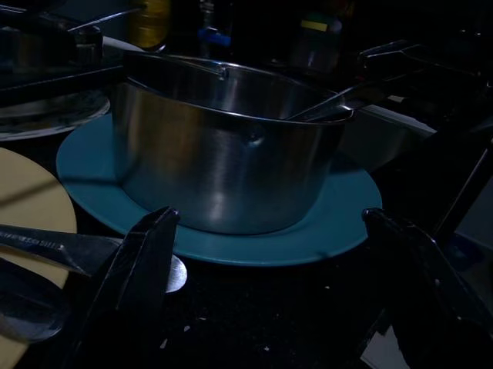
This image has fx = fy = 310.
Would a person carrying the teal plate at <331, 230> over to the yellow plate at <35, 201> have to move it toward the right or the left side of the photo?

left

in this photo, which way does the pot at <206, 147> have to slide to end up at the teal plate at <331, 230>: right or left?

right

Does the pot at <206, 147> come in narrower than 50 millimetres?

no

In this photo, which way must the pot at <206, 147> travel vertically to reach the teal plate at <331, 230>: up or down?

down

